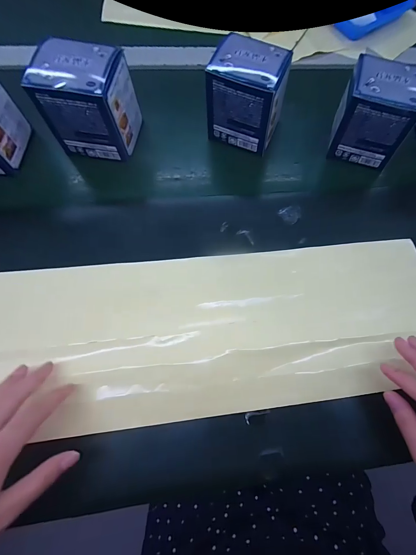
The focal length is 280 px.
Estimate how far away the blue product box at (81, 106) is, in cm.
32.6
